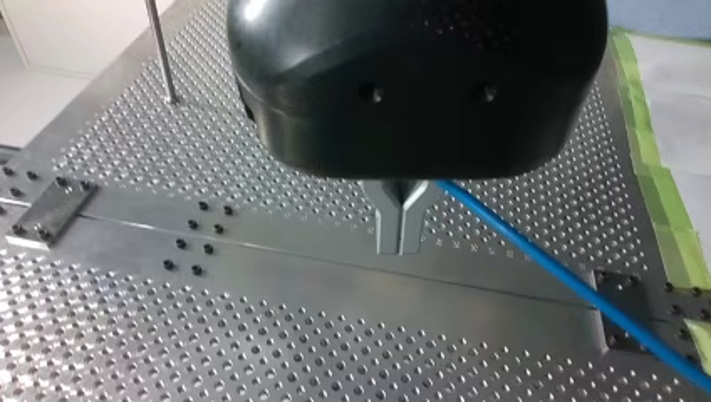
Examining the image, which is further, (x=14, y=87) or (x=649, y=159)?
(x=14, y=87)

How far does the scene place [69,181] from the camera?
60.1 centimetres

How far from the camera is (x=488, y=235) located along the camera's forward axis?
0.595m

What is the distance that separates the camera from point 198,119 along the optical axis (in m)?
0.709

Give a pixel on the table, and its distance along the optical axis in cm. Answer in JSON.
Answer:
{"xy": [210, 335], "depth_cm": 47.9}

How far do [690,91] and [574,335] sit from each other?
594 millimetres

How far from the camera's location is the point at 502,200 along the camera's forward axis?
638mm

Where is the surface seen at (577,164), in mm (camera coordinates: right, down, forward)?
(295, -71, 697)

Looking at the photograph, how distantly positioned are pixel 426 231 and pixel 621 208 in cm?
25.6

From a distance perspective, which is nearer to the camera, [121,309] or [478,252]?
[121,309]

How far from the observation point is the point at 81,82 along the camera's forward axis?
74.46 inches

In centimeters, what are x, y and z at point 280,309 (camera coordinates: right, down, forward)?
(-8.0, 9.2, 50.8)

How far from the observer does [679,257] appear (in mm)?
589

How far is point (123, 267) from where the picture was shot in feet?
1.729

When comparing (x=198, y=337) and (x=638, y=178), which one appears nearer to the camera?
(x=198, y=337)

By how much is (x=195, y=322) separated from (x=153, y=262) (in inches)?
3.59

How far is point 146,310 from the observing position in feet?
1.618

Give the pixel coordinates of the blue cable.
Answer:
(545, 260)

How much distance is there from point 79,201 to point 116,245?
0.084m
